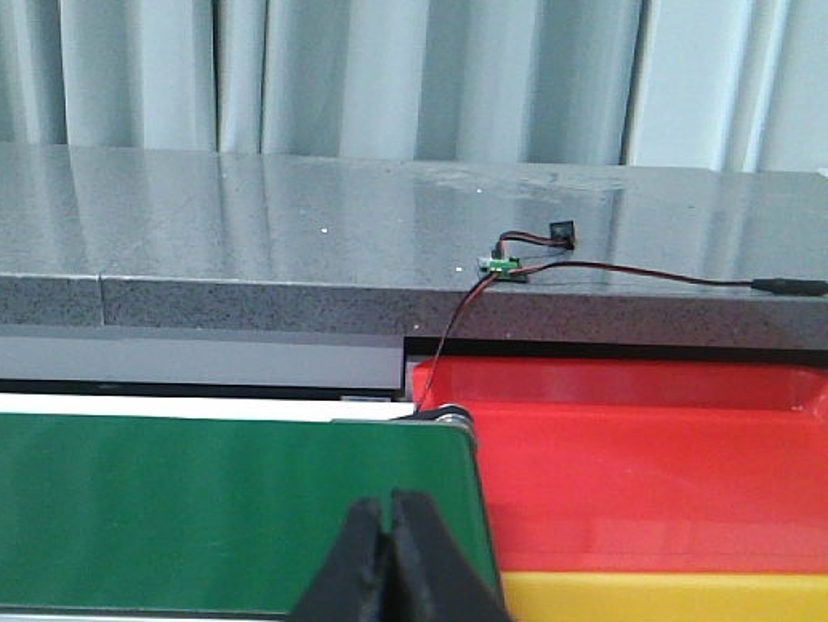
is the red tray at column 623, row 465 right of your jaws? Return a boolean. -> True
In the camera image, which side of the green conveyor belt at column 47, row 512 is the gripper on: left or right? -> Right.
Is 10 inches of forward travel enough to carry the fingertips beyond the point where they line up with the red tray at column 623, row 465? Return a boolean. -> False
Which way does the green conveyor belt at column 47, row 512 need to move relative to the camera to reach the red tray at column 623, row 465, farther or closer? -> Farther.
